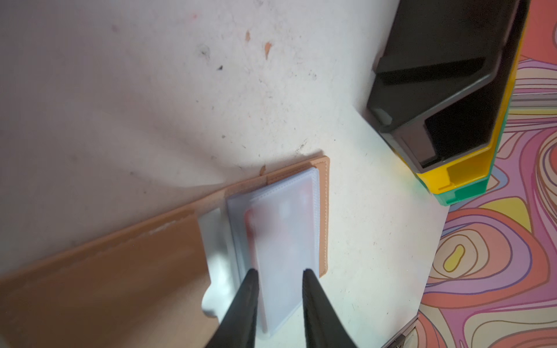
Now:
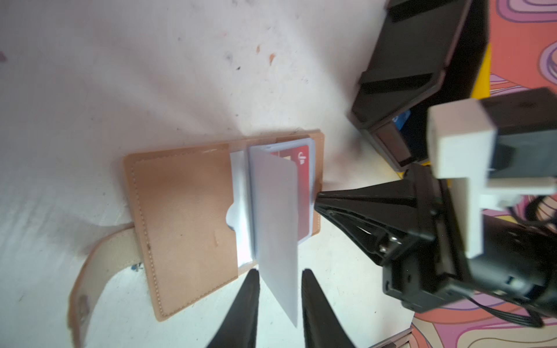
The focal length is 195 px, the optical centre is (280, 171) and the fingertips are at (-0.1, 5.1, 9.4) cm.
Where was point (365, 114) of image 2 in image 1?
[386, 112]
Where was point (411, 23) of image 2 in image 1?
out of view
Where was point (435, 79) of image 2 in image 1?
[488, 64]
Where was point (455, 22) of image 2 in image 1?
out of view
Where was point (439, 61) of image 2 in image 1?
[492, 40]
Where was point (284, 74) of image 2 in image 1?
[285, 70]
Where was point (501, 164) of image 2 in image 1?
out of view
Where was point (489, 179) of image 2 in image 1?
out of view
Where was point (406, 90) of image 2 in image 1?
[441, 79]
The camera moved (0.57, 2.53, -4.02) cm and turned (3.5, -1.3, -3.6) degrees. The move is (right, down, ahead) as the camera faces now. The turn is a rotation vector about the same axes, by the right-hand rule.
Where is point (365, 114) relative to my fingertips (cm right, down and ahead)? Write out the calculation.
Match in image 1: (386, 112)
Lens distortion: small
Corrected for the turn = (386, 112) rotated by (-3.5, 1.3, 3.6) degrees = (393, 131)
Shift in x = 393 − 365 = 28 px
Pixels from centre = 393 − 280 = 113 px
Depth = (focal length × move right − pixels from centre × move ahead) ÷ shift = (195 × 0.57 − 113 × (-4.02)) ÷ 28 = (111.15 − (-454.26)) ÷ 28 = 565.41 ÷ 28 = 20.2 cm
Right of the camera ≈ 8.9 cm
Down from the camera ≈ -5.5 cm
From the fingertips = (right, down, depth) − fingertips = (8.9, -5.5, 20.2) − (-0.1, 5.1, 9.4) = (9.0, -10.6, 10.8) cm
Is that point where the fingertips would close? no
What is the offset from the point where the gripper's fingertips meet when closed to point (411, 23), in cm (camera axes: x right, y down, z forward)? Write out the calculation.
Match in image 1: out of view, so can't triangulate
Estimated depth ≈ 19.9 cm
Right of the camera ≈ 13.5 cm
Down from the camera ≈ -14.1 cm
From the fingertips = (right, down, depth) − fingertips = (13.5, -14.1, 19.9) − (-0.1, 5.1, 9.4) = (13.6, -19.2, 10.5) cm
Is that point where the fingertips would close? no
